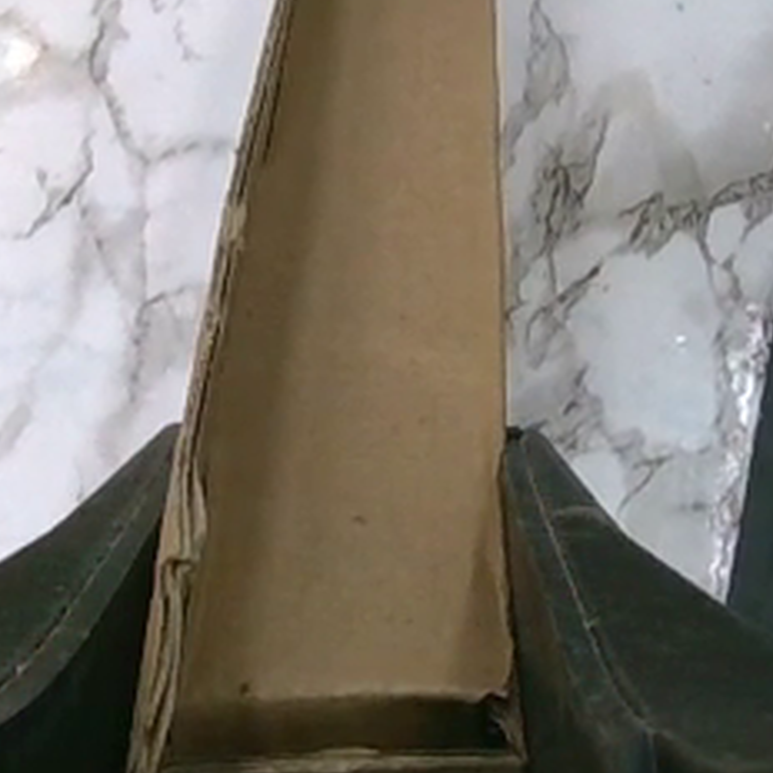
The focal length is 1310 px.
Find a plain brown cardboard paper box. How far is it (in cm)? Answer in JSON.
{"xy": [328, 628], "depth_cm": 11.5}
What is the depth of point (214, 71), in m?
0.365
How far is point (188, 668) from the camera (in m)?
0.112
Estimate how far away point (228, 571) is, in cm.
11.9
